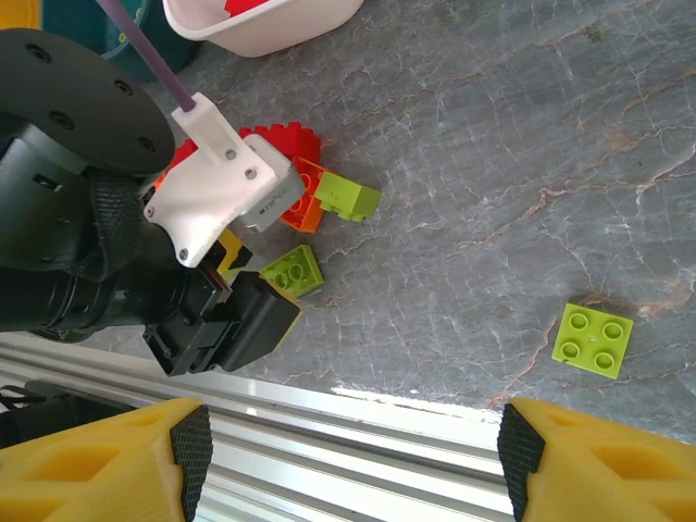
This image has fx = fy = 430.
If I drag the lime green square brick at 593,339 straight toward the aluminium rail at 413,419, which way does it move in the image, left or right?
left
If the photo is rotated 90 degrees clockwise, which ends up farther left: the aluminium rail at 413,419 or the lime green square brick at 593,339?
the aluminium rail
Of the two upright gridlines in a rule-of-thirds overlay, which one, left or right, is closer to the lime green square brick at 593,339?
right
